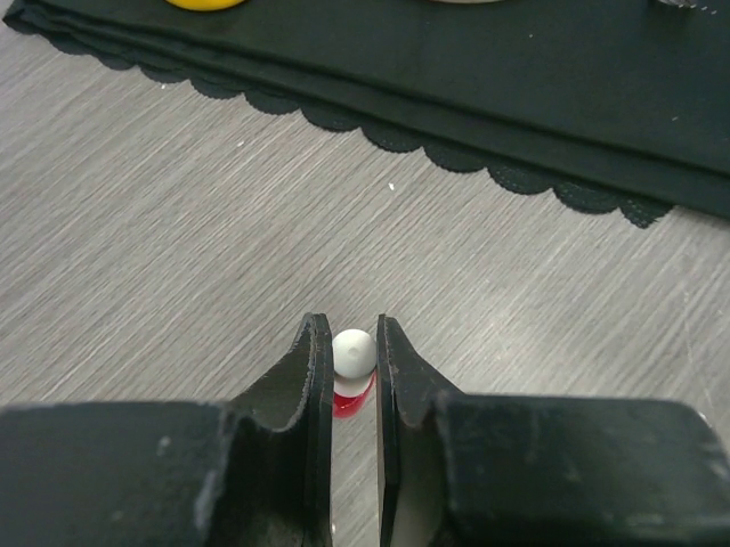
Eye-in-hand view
Between point (145,513) and point (502,115), which is further from where the shot was taken?
Answer: Point (502,115).
Distance from point (145,513) to point (95,192)? No need to be exact.
Answer: Approx. 0.27m.
Compute the depth of point (95,192) in camera coordinates. No need to be exact.
Answer: Approx. 0.25m.
Say the depth of point (200,218). No need to be exact.
Answer: Approx. 0.24m.
What is the depth value of point (176,39)? No need to be exact.
Answer: Approx. 0.26m.
Give me the range from the camera to point (358,32). No need to be exact.
Answer: Approx. 0.26m.
Point (380,163) is how far from point (200,218)? No need to be exact.
Answer: Approx. 0.10m.
